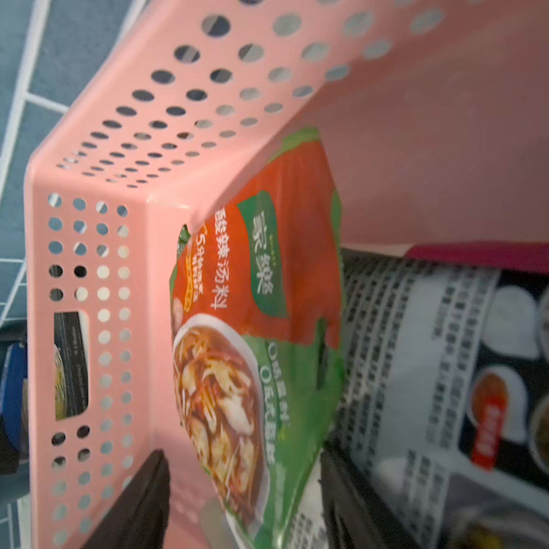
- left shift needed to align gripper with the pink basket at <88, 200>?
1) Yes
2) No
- 1
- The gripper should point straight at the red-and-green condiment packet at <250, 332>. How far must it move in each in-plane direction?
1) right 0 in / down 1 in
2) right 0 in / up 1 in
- 2
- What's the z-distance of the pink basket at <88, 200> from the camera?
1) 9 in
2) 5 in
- 1
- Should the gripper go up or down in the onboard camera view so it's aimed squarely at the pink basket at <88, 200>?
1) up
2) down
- 1
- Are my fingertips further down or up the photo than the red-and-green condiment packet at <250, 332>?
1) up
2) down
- 2
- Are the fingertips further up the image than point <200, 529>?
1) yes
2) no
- 1
